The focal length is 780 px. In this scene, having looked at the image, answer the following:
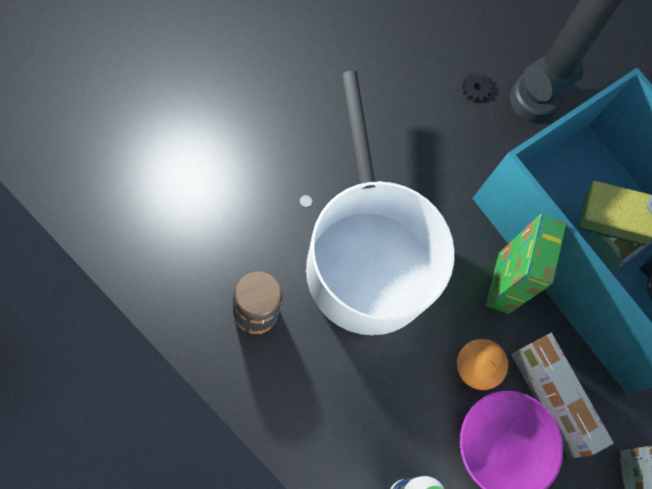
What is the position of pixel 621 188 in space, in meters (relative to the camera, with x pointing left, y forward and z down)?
(-0.443, 1.154, -0.084)

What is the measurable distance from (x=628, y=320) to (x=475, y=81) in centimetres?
47.5

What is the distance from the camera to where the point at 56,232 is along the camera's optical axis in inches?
44.99

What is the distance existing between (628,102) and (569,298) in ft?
1.051

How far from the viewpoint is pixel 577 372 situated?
116.6cm

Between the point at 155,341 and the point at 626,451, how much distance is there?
0.695 metres

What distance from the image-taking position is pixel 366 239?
1190 millimetres

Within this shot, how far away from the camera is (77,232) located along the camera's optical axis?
1146mm

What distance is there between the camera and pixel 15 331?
524mm

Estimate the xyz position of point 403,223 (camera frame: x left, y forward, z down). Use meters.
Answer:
(-0.120, 1.201, -0.032)

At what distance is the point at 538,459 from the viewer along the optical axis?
1108 millimetres

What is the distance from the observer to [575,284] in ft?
3.660

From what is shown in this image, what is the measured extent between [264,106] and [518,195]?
16.80 inches

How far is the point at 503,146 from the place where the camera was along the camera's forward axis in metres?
1.273

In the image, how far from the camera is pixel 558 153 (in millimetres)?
1278

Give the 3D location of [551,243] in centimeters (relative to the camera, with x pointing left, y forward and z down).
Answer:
(-30.3, 103.5, -0.2)

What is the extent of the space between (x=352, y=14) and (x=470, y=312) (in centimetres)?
54.6

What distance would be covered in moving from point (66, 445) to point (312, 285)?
63.2cm
